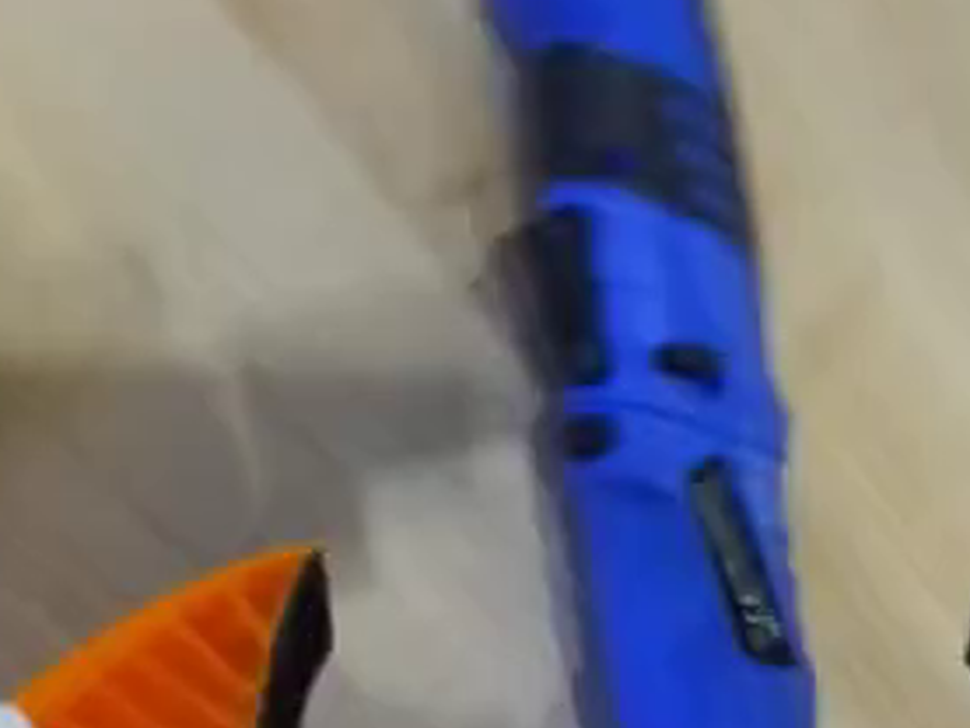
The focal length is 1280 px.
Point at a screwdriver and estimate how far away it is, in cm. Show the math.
Position in the image: (639, 222)
Edges: (556, 441), (781, 409)
Span in the image = √((781 − 556)² + (441 − 409)²) = 227 px
Physical span ≈ 4.8 cm
Distance = focal length × physical span ÷ span in the image = 1280 × 4.8 ÷ 227 = 27.1 cm
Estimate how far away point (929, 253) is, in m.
0.346
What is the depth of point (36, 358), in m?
0.227
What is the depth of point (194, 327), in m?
0.241
